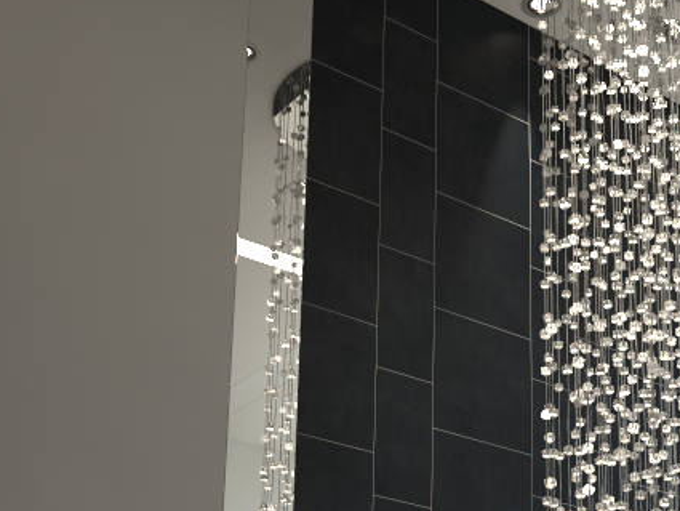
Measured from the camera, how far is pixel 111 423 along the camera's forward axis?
5008mm

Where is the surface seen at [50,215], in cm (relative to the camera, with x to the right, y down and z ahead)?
(-102, -12, 521)

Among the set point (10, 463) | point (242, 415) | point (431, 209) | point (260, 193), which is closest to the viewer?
point (10, 463)

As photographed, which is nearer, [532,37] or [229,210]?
[229,210]

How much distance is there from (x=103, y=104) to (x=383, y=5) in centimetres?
160

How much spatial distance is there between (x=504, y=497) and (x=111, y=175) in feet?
6.80

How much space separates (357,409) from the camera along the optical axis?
5.64 meters

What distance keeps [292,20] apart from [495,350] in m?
1.62

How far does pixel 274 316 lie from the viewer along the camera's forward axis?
558 cm

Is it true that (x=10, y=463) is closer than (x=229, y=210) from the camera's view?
Yes

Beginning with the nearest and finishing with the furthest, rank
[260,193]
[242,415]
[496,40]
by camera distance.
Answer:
[242,415]
[260,193]
[496,40]

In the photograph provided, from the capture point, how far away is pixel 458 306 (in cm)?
616

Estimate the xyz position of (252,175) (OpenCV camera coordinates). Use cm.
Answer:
(-34, -30, 579)

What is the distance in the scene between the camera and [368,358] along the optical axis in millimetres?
5769

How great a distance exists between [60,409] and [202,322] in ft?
2.31

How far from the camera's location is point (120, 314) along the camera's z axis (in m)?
5.21

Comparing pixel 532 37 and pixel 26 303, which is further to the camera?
pixel 532 37

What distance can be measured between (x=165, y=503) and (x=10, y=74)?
5.32 feet

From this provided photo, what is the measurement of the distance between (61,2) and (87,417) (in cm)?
160

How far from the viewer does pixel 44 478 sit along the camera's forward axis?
479cm

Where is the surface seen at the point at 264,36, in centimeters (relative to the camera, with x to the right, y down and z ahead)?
(-29, -87, 610)

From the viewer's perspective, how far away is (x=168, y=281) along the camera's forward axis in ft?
17.6

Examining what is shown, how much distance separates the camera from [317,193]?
19.5ft
